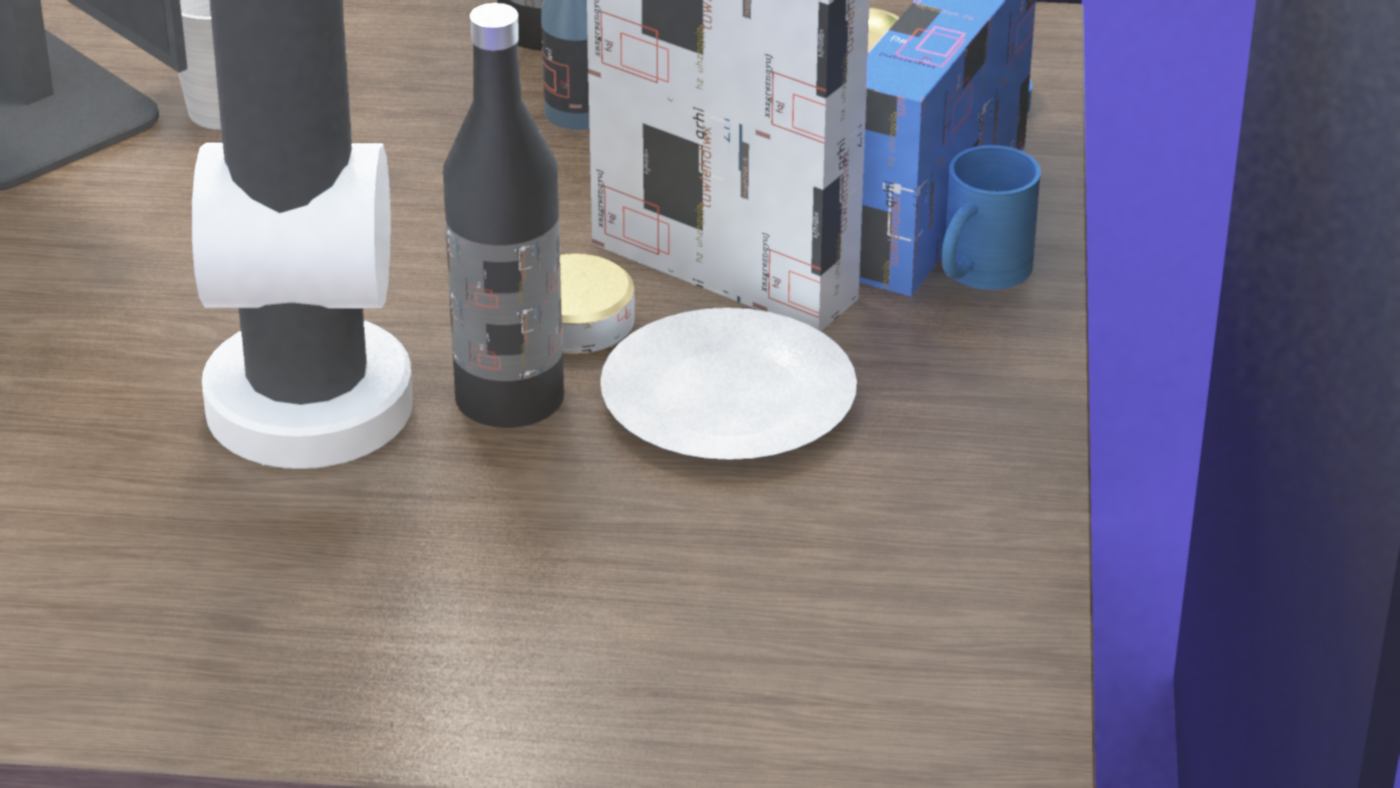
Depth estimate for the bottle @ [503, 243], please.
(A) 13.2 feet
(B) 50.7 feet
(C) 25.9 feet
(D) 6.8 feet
D
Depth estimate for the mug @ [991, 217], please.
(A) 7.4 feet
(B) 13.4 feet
A
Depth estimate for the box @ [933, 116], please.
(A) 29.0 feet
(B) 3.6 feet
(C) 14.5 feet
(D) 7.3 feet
D
